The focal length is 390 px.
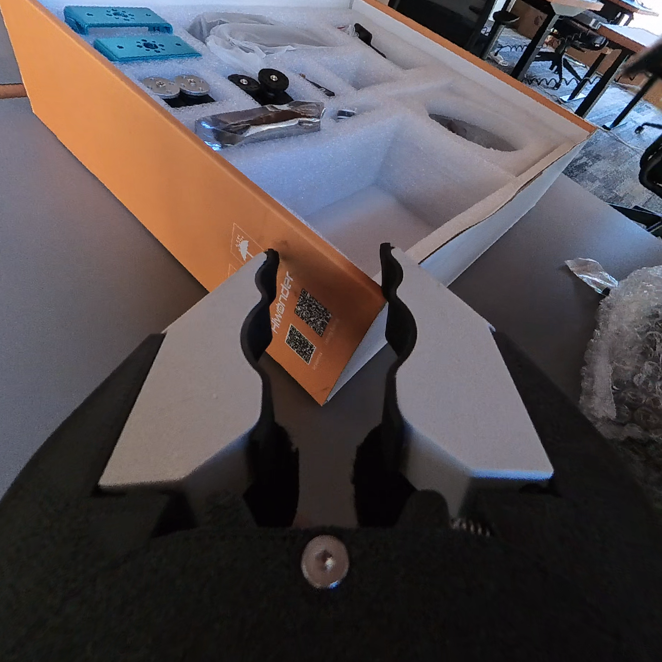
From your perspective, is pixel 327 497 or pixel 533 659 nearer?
pixel 533 659

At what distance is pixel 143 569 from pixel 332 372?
126 mm

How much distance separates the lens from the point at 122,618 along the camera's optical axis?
49mm

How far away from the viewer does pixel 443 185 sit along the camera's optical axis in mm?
279

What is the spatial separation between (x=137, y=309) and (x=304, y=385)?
0.311 ft

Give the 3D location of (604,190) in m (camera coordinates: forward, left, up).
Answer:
(2.391, -1.736, 0.911)

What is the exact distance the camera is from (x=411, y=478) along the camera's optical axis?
0.263 ft

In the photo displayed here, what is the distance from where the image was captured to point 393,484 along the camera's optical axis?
0.625 feet

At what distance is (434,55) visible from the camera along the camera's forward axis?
36.0 centimetres

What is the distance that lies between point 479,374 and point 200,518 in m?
0.059

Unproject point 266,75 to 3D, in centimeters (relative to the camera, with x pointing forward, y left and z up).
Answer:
(24.5, 4.3, 17.3)

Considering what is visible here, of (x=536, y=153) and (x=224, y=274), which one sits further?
(x=536, y=153)

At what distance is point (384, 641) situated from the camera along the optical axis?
0.155ft

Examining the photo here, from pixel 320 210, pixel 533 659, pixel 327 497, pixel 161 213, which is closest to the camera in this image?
pixel 533 659

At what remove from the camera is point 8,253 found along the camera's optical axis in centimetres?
19.9

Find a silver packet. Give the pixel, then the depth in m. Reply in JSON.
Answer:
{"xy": [261, 125], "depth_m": 0.196}

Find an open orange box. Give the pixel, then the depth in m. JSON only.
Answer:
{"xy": [130, 145], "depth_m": 0.189}

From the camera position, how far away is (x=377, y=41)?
1.218ft

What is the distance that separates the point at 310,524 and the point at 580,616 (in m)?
0.137
